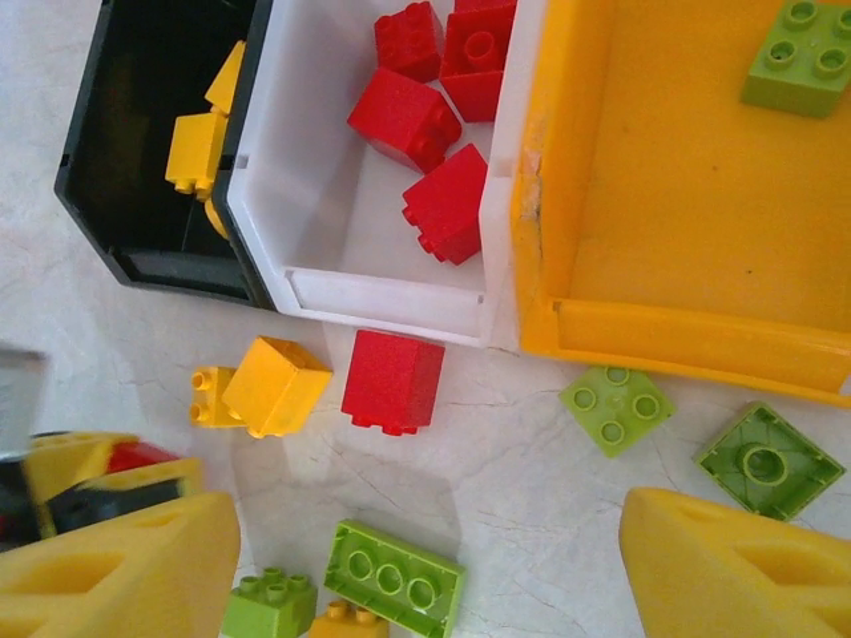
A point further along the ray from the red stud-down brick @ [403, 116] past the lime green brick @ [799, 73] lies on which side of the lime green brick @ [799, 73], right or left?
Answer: Right
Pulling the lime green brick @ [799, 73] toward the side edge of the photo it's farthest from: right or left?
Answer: Left
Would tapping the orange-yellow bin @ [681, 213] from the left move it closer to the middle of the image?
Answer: No
